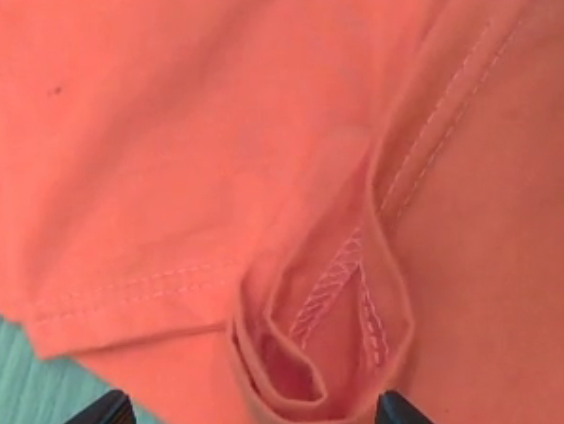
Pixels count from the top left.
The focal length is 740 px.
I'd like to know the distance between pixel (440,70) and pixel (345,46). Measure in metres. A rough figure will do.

About 0.05m

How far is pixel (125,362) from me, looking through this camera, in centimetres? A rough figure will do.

About 23cm

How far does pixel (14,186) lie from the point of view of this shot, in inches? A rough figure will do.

About 9in

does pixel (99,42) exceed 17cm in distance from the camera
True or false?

True

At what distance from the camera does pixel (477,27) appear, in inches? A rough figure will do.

About 8in

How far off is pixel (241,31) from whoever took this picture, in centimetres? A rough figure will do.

About 23cm

